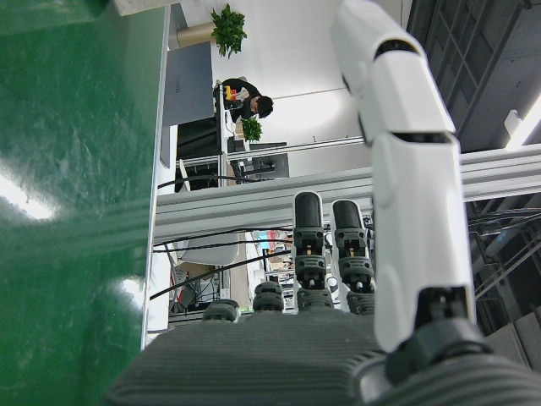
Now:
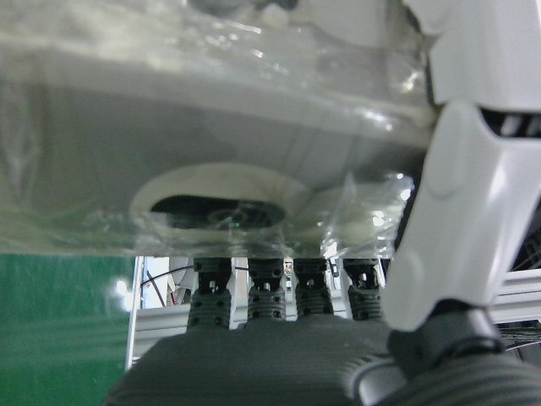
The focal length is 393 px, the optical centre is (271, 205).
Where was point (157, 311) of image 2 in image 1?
[174, 198]
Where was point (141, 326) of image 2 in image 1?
[158, 211]
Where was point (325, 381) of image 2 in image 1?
moved
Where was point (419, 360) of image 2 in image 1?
on the gripper
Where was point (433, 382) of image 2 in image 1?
on the gripper
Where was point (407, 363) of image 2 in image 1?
on the gripper
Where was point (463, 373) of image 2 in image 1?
on the gripper
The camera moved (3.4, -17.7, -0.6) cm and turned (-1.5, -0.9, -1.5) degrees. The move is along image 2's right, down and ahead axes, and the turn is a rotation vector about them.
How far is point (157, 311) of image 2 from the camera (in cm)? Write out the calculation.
Same point in image 1: (174, 198)
Lens distortion: small
With the camera's turn undone = (174, 198) rotated by (1.5, 0.9, 1.5) degrees = (181, 185)
Shift in y = 185 − 311 = -126 px
Pixels from centre = 185 − 205 = -20 px
Depth = (focal length × move down − pixels from centre × move ahead) / shift = (393 × (-17.7) − (-20) × (-0.6)) / (-126) = (-6956.1 − 12) / (-126) = -6968.1 / (-126) = 55.3 cm
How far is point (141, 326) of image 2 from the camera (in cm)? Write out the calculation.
Same point in image 1: (158, 211)
Lens distortion: small
With the camera's turn undone = (158, 211) rotated by (1.5, 0.9, 1.5) degrees = (165, 198)
Shift in y = 198 − 326 = -128 px
Pixels from centre = 198 − 205 = -7 px
Depth = (focal length × move down − pixels from centre × move ahead) / shift = (393 × (-17.7) − (-7) × (-0.6)) / (-128) = (-6956.1 − 4.2) / (-128) = -6960.3 / (-128) = 54.4 cm
